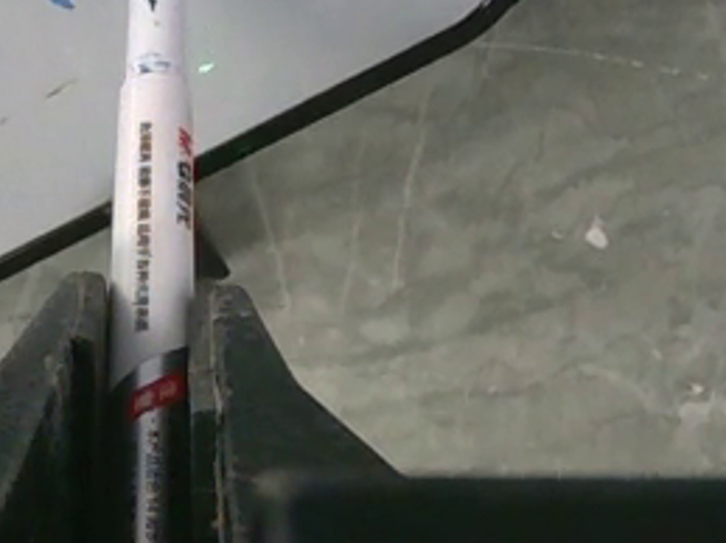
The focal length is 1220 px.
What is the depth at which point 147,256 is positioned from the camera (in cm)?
14.2

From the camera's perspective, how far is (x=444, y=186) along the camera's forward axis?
26.1 cm

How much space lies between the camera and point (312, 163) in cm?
26.0

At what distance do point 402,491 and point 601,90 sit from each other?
23.5 centimetres

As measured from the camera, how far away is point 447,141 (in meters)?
0.261

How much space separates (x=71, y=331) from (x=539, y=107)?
0.158 m

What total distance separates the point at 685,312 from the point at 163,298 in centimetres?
15.3

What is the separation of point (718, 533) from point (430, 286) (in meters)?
0.224

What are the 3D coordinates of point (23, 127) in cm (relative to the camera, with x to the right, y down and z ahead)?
(-5.9, -2.5, 20.4)

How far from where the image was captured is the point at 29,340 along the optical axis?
0.121 metres

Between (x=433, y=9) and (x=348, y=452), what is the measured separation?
0.456 feet

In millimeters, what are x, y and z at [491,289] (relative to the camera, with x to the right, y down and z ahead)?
(26, 3, 261)

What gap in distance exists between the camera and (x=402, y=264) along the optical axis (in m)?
0.260

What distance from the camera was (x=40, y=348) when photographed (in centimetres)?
12.0

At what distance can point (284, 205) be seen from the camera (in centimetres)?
25.9

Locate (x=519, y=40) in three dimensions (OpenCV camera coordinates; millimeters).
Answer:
(33, -50, 262)

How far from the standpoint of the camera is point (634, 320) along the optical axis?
26.3cm
